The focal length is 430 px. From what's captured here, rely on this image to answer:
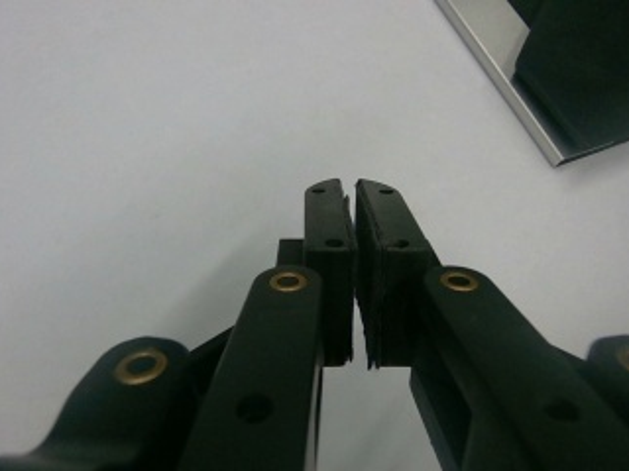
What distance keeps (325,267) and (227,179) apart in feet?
0.268

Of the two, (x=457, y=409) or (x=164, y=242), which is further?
(x=164, y=242)

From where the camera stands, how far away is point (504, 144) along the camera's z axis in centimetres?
17.2

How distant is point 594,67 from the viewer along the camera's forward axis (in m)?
0.192

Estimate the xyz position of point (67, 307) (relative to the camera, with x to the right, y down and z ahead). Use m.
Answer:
(-0.073, 0.021, 0.127)

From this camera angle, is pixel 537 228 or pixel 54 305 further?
pixel 537 228

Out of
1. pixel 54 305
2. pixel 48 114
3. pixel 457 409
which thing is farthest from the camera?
pixel 48 114

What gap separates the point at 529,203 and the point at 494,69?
0.219 ft

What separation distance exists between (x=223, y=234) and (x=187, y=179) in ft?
0.082

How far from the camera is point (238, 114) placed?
0.540 ft

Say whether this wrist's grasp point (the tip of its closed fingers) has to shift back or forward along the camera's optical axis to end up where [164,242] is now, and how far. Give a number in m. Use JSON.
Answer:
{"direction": "forward", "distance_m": 0.028}

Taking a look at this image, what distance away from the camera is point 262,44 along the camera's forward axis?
18.1 centimetres

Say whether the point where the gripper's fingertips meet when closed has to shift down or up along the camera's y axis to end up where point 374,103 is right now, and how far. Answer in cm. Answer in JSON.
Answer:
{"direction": "up", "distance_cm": 5.6}

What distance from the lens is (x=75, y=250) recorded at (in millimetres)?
135

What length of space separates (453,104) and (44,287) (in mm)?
164

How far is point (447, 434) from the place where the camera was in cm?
6.7

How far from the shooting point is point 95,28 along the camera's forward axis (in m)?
0.175

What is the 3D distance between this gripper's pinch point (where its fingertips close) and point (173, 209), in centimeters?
6.9

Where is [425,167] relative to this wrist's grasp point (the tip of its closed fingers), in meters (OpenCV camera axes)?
(0.031, -0.028, 0.052)

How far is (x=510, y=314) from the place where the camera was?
0.220 feet

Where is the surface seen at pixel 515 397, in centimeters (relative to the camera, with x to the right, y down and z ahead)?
(2.5, 2.0, 5.2)

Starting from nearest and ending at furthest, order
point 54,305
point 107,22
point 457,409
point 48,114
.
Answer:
1. point 457,409
2. point 54,305
3. point 48,114
4. point 107,22

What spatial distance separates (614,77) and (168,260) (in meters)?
0.207

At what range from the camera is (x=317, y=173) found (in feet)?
0.514

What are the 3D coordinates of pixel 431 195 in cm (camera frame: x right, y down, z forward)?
(4.4, -1.5, 15.8)

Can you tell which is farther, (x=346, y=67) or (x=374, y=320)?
(x=346, y=67)

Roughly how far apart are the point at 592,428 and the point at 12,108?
0.621 feet
